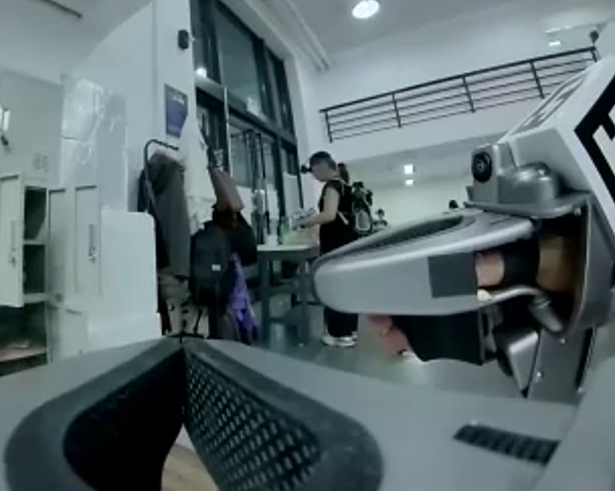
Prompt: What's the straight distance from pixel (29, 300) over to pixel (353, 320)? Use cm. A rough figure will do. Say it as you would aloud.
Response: two hundred thirty-nine centimetres

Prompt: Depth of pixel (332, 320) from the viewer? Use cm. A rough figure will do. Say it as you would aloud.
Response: two hundred seventy-nine centimetres

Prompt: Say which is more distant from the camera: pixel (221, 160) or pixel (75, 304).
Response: pixel (221, 160)

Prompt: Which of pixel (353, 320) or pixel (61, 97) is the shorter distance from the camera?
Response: pixel (61, 97)

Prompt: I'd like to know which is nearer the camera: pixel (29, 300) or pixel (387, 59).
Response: pixel (29, 300)

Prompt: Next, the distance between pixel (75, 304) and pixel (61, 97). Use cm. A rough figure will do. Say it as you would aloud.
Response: eighty-nine centimetres

